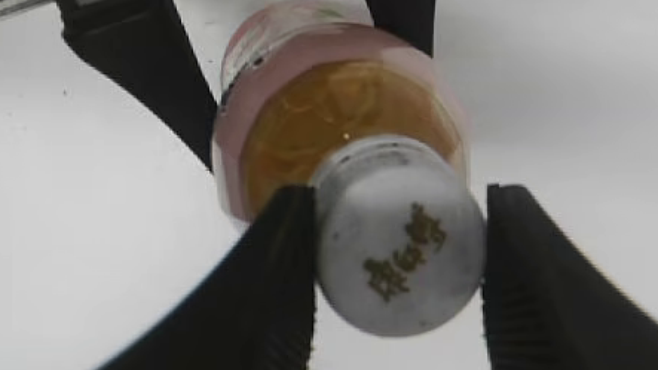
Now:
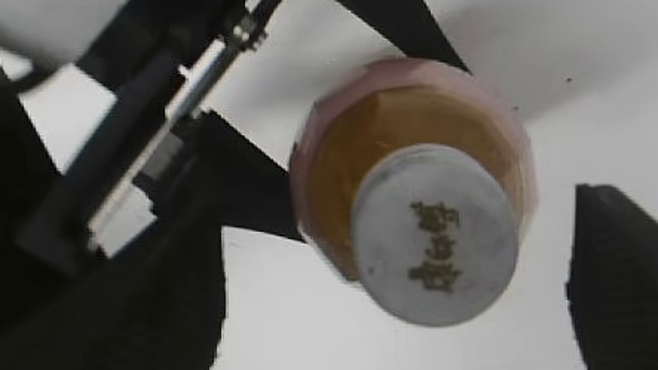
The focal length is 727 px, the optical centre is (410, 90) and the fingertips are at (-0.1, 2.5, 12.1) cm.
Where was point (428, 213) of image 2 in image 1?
[422, 220]
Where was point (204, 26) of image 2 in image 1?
out of view
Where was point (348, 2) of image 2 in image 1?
out of view
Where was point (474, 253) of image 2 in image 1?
[429, 283]
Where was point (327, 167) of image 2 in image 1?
[286, 112]
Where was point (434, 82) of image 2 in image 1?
[426, 77]
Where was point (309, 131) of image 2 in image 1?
[269, 62]
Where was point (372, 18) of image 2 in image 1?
out of view
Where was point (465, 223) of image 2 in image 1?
[444, 252]
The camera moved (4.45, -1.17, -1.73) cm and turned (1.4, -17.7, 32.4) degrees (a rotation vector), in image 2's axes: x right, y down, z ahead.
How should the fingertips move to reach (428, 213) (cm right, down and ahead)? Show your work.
Match in image 1: (422, 220)
Lens distortion: small
Corrected for the turn = (422, 220) rotated by (-1.4, 17.7, -32.4) degrees = (724, 153)
Parallax in x = 724 − 428 = 296 px
Pixels from centre = 724 − 410 = 314 px
Depth = (focal length × move right − pixels from centre × move ahead) / parallax = (727 × 4.45 − 314 × (-1.73)) / 296 = (3235.15 − (-543.22)) / 296 = 3778.37 / 296 = 12.8 cm
Right of the camera = (x − centre x) × depth / focal length = (428 − 410) × 12.8 / 727 = 0.3 cm
Down from the camera = (y − centre y) × depth / focal length = (213 − 90) × 12.8 / 727 = 2.2 cm
From the fingertips = (right, down, depth) − fingertips = (0.3, 2.2, 12.8) − (-0.1, 2.5, 12.1) = (0.4, -0.3, 0.7) cm
Would closing now pinch that exact spot? maybe
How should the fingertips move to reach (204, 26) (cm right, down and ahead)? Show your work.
Match in image 1: out of view, so can't triangulate
Depth ≈ 17.7 cm
Right of the camera = (x − centre x) × depth / focal length = (204 − 410) × 17.7 / 727 = -5.0 cm
Down from the camera = (y − centre y) × depth / focal length = (26 − 90) × 17.7 / 727 = -1.6 cm
From the fingertips = (right, down, depth) − fingertips = (-5.0, -1.6, 17.7) − (-0.1, 2.5, 12.1) = (-4.9, -4.1, 5.6) cm
Would closing now pinch that exact spot? no
